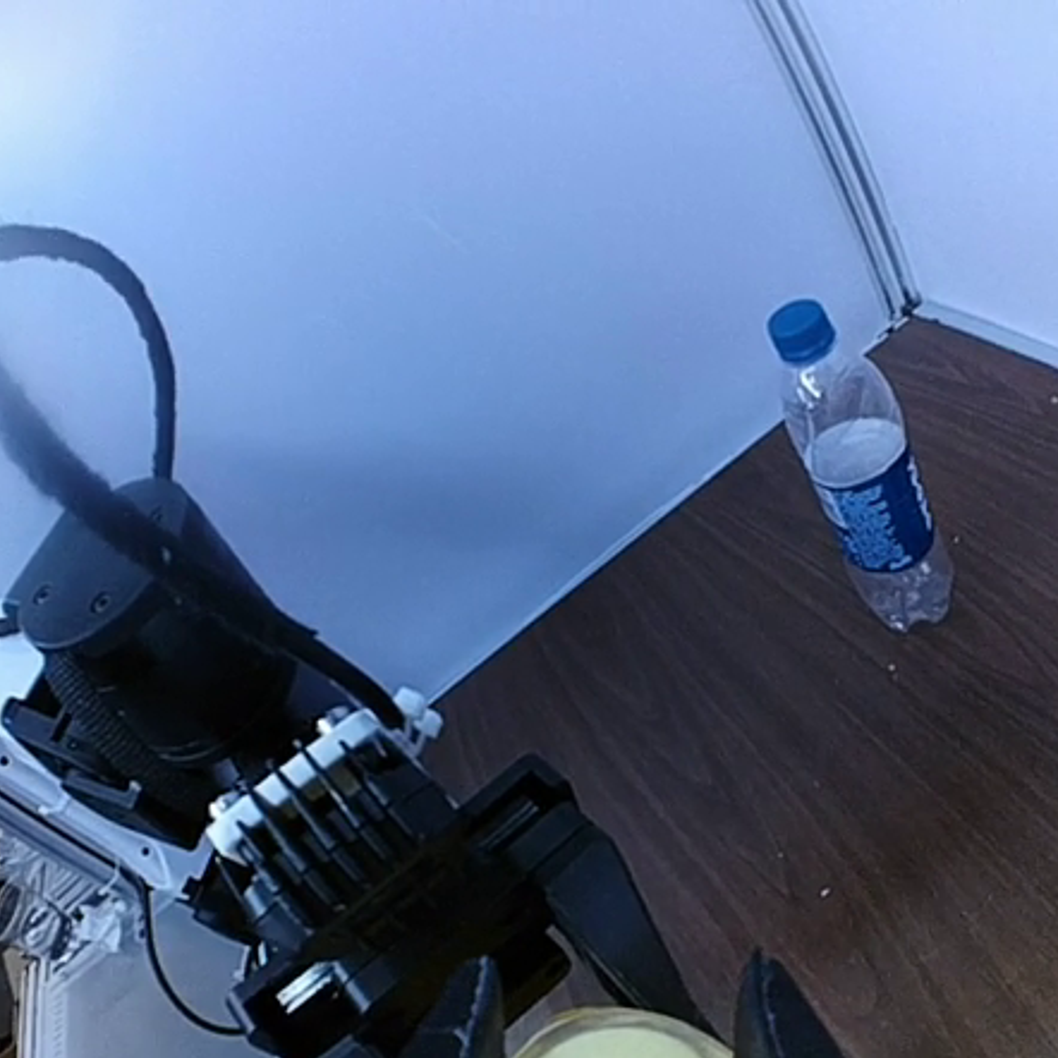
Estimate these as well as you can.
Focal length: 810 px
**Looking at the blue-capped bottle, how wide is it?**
55 mm

